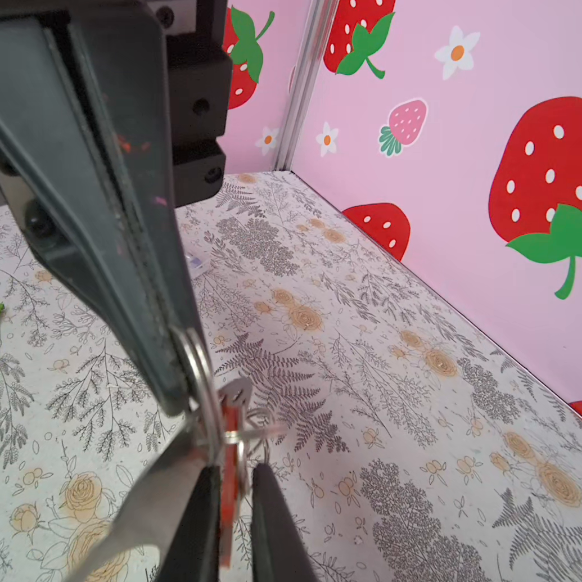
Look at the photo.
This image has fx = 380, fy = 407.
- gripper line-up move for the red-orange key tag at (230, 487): left by 0.0 centimeters, then up by 0.8 centimeters
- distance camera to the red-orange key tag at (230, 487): 8.6 centimeters
